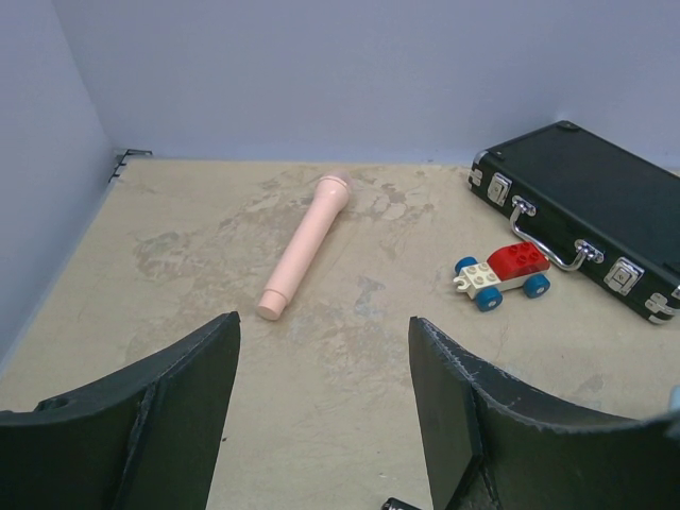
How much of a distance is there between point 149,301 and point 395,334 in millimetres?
267

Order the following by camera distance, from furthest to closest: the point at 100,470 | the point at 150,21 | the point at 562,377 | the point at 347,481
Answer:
the point at 150,21
the point at 562,377
the point at 347,481
the point at 100,470

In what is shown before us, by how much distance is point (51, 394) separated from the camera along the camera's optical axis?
0.371 metres

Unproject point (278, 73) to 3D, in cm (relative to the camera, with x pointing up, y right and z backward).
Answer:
(25.9, -9.5, -57.8)

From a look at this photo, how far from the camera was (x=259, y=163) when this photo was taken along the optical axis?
637 millimetres

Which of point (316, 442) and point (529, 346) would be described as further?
point (529, 346)

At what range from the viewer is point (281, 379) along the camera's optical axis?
1.277 feet

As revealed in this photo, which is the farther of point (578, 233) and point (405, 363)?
point (578, 233)

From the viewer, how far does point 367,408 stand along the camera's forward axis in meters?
0.374

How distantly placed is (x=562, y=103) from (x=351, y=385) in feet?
1.747

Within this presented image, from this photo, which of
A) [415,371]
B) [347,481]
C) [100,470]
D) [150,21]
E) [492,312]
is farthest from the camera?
[150,21]

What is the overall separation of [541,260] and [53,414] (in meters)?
0.467

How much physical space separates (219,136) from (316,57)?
195mm

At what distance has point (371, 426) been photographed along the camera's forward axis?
363 mm

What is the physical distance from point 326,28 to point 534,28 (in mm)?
277

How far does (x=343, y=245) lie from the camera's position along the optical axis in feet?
1.692

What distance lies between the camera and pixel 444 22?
53.7 cm

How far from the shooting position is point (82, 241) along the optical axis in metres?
0.505

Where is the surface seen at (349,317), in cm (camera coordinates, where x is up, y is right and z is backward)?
(-6.3, 0.2, -44.3)

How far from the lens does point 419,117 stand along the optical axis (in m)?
0.630

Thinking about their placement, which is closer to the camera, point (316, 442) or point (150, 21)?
point (316, 442)

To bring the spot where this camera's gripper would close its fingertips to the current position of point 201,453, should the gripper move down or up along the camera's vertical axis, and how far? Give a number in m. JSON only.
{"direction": "down", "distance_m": 0.027}

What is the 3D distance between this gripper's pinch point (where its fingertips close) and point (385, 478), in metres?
0.244

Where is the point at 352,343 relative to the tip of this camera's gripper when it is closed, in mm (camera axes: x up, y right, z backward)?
(-62, 14, -271)

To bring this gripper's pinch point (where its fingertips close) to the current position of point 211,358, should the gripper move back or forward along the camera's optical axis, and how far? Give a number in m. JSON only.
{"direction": "back", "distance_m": 0.033}

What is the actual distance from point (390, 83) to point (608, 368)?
450 mm

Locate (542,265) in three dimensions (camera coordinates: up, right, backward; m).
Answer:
(-0.007, 0.215, -0.453)
